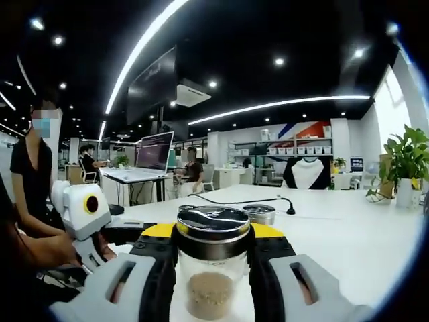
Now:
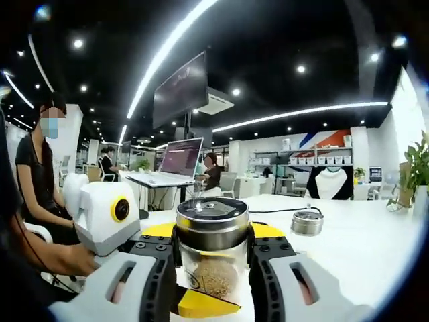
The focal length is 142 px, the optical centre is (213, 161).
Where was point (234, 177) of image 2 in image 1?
[213, 168]
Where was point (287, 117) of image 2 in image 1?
[266, 108]
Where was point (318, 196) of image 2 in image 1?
[295, 186]
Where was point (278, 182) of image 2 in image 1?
[258, 172]
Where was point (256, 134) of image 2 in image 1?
[234, 125]
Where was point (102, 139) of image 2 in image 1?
[83, 137]
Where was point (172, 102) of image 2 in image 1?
[146, 97]
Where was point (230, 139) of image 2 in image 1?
[209, 130]
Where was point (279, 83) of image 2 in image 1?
[257, 75]
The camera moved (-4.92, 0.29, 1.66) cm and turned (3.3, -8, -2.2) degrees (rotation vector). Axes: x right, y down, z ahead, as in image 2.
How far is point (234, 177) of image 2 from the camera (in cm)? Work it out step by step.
In image 1: (213, 168)
Lens distortion: small
With the camera's turn undone = (213, 168) rotated by (-3.3, 8, 2.2) degrees = (233, 177)
Shift in x = 233 - 234 = -1 px, too small to triangulate
Estimated depth ≈ 258.8 cm
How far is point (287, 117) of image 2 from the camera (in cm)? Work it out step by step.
In image 1: (266, 108)
Lens distortion: too large to triangulate
Estimated depth ≈ 436.0 cm
